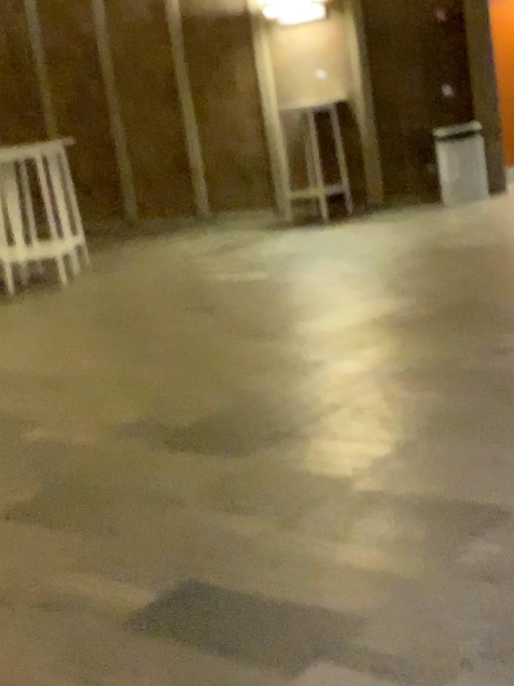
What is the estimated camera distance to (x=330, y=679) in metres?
2.49

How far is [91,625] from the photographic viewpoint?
9.61 ft

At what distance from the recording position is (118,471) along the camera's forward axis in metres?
4.14

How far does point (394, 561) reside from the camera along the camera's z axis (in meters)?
3.05

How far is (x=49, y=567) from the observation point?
3.34m

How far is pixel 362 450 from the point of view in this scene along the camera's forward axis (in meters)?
4.03

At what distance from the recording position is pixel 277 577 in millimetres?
3044

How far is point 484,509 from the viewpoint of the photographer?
3326 mm
